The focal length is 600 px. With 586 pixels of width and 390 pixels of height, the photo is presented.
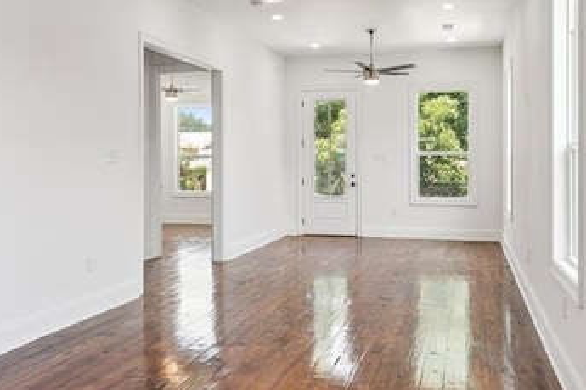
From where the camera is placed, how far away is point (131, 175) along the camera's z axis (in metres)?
5.28

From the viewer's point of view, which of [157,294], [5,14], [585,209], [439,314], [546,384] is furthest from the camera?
[157,294]

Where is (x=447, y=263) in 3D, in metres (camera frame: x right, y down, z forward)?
(1.78, 0.79, 6.89)

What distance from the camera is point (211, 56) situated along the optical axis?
22.2ft

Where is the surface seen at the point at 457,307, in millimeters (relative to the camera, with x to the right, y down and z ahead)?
(1337, 909, 4858)

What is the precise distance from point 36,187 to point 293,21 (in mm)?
3907

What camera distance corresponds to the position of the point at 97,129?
481 cm

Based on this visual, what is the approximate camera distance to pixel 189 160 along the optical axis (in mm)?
11545

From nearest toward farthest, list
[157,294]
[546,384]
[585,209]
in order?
[585,209]
[546,384]
[157,294]

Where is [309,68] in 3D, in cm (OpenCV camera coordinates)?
(27, -200, 937)

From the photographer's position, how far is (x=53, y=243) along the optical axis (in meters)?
4.34

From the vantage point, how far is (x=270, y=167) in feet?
29.1

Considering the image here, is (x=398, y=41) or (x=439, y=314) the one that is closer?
(x=439, y=314)

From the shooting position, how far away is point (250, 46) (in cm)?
801

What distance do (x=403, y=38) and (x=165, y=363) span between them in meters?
5.90

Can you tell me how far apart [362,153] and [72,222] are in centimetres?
557

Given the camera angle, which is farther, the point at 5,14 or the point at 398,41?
the point at 398,41

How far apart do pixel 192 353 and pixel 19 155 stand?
1722 mm

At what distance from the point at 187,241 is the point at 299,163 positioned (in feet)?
6.92

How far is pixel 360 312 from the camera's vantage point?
4.71 m

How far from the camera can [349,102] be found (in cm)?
931

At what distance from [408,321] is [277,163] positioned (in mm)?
5062
